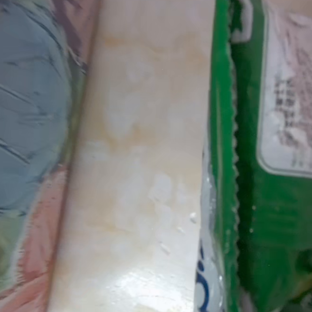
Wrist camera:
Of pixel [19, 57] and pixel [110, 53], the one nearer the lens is pixel [19, 57].
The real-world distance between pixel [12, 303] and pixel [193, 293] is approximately 95 mm.
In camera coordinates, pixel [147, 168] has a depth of 204 mm.
